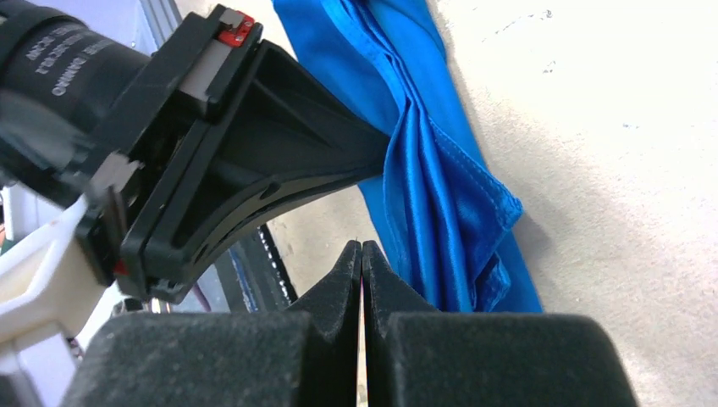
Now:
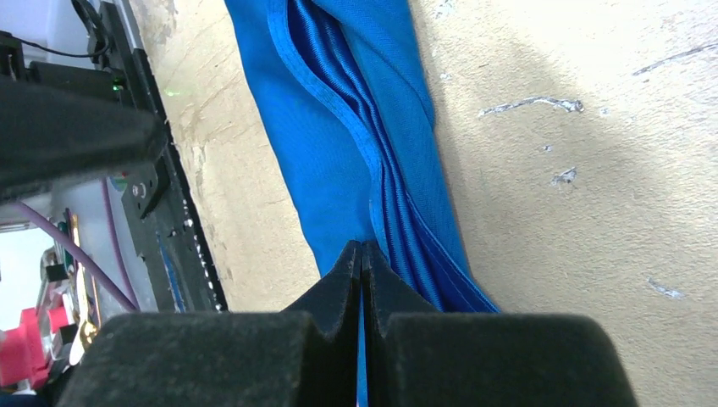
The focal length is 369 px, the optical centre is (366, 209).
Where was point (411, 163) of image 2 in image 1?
[430, 93]
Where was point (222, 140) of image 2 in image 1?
hidden
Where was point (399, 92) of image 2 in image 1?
[415, 42]
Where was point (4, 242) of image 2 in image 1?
hidden
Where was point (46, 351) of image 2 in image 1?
hidden
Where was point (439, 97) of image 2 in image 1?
[447, 42]
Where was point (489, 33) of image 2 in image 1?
out of view
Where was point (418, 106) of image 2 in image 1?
[431, 49]
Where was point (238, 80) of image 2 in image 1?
hidden
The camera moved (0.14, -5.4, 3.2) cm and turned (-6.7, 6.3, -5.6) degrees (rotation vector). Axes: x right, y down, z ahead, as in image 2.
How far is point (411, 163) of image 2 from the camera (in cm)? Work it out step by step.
In image 1: (430, 93)
Lens distortion: small
Corrected for the turn = (430, 93) rotated by (6.7, -6.3, 5.6) degrees = (404, 51)
Shift in y = 51 - 163 = -112 px
Pixels from centre = 51 - 209 = -158 px
Depth = (focal length * move down - pixels from centre * move ahead) / shift = (369 * (-5.4) - (-158) * 3.2) / (-112) = (-1992.6 - (-505.6)) / (-112) = -1487 / (-112) = 13.3 cm
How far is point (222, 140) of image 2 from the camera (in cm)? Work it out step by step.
In image 1: hidden, so can't triangulate
Estimated depth ~ 24.0 cm
